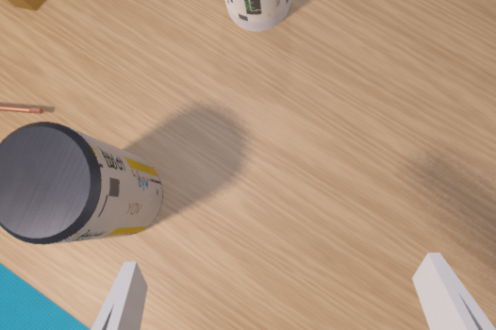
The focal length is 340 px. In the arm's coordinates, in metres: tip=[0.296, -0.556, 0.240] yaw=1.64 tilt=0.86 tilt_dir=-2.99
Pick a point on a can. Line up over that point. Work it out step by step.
Can: at (69, 187)
Spot straight below the gripper: (284, 239)
Error right in the image ≈ -0.122 m
Error up in the image ≈ 0.041 m
Image right, in the arm's axes = (cos(yaw), sin(yaw)) = (cos(1.64), sin(1.64)) = (-0.069, 0.998)
Image up, in the arm's axes = (-sin(yaw), cos(yaw)) = (-0.998, -0.069)
Move = error right × image right + error up × image up = -0.122 × (-0.069, 0.998) + 0.041 × (-0.998, -0.069) = (-0.033, -0.125) m
New position = tip + move = (0.296, -0.556) + (-0.033, -0.125) = (0.263, -0.681) m
Length of the move = √((-0.033)² + (-0.125)²) = 0.129 m
Lined up to begin with (within 0.02 m)? 0.129 ≥ 0.02, so no
